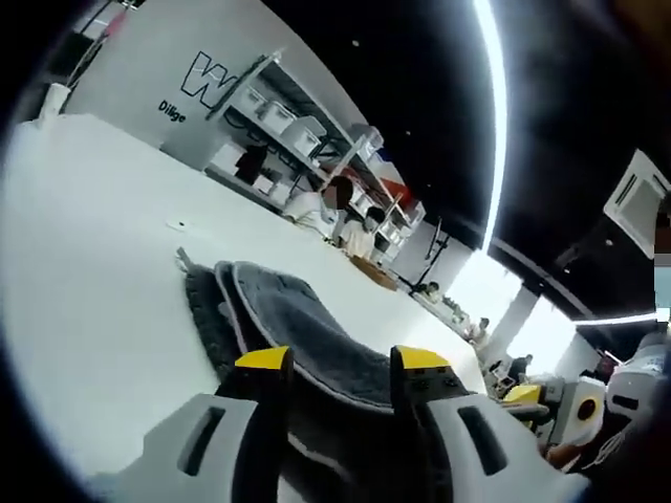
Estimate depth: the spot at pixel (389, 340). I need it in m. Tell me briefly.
The spot at pixel (389, 340) is at a depth of 0.457 metres.
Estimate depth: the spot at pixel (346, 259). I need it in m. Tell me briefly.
The spot at pixel (346, 259) is at a depth of 1.336 metres.
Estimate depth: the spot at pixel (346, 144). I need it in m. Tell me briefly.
The spot at pixel (346, 144) is at a depth of 2.620 metres.
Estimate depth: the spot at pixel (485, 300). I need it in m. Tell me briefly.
The spot at pixel (485, 300) is at a depth of 4.750 metres.
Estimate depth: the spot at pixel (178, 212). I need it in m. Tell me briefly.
The spot at pixel (178, 212) is at a depth of 0.309 metres.
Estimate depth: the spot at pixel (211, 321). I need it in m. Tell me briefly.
The spot at pixel (211, 321) is at a depth of 0.156 metres.
